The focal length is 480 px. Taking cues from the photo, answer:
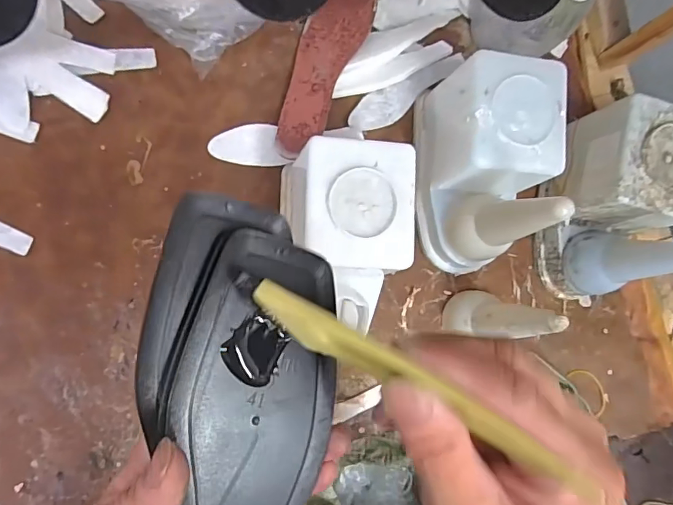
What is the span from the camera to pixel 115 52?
482 millimetres

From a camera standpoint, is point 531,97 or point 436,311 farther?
point 436,311

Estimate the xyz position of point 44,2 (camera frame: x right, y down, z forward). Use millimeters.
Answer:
(-285, -241, 464)

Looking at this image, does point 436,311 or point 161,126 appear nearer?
point 161,126

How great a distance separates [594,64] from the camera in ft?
2.159

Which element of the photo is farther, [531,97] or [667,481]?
[667,481]

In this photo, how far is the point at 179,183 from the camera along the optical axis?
50.2cm

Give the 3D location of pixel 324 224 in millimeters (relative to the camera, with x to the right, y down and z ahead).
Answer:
(-13, -22, 422)

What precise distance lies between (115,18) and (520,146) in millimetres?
422

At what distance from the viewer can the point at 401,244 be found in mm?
438

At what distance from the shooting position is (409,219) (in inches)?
17.41

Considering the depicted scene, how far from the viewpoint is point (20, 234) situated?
0.451m

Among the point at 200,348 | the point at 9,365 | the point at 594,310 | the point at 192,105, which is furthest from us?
the point at 594,310

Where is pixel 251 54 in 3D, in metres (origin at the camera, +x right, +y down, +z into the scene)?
(-0.096, -0.213, 0.538)

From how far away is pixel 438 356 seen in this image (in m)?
0.162

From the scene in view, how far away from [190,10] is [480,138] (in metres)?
0.321

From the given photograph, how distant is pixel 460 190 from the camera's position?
1.648ft

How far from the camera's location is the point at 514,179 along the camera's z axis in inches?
21.81

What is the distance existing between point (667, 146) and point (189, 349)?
53.4cm

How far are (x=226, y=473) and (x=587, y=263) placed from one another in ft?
1.565

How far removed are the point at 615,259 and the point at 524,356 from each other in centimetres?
41.8

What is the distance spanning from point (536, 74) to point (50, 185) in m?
0.480

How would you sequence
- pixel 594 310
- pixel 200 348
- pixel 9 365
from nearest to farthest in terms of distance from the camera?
pixel 200 348, pixel 9 365, pixel 594 310
